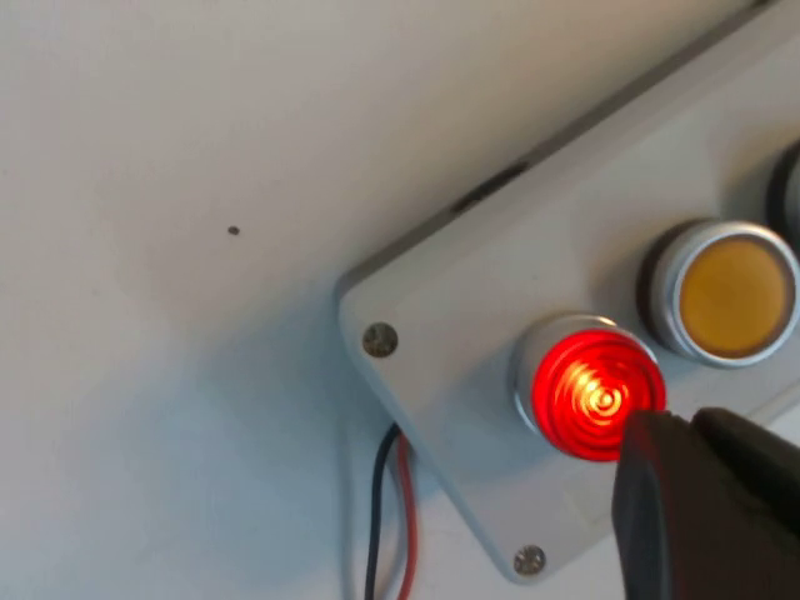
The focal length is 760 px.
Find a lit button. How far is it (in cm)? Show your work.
Pixel: (596, 393)
Edge pixels: (539, 431), (628, 333)
Size in pixels = √((628 - 539)² + (431 - 333)²) = 132 px
True size ≈ 2.4 cm
Distance from the camera = focal length × true size / size in pixels = 760 × 2.4 / 132 = 13.8 cm
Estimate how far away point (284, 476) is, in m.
0.219
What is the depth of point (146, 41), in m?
0.201
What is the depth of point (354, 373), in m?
0.217
